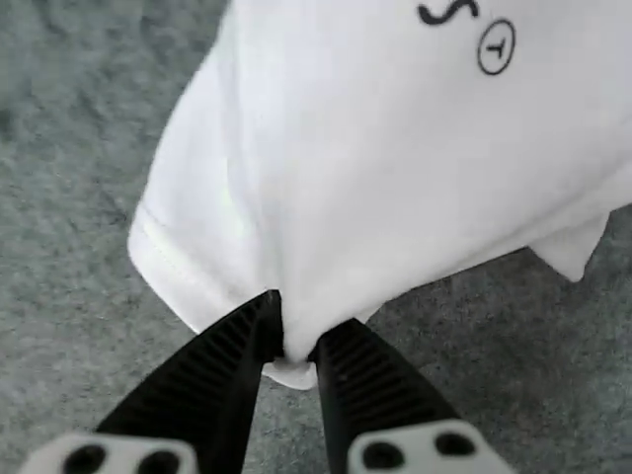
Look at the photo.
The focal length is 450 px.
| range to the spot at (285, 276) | 0.128 meters |
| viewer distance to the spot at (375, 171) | 0.118 meters |
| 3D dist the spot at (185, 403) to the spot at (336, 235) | 0.058 meters |
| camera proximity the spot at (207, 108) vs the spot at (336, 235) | The spot at (336, 235) |
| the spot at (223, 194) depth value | 0.148 meters |
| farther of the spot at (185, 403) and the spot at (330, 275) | The spot at (330, 275) |
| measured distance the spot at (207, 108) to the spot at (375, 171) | 0.063 meters |
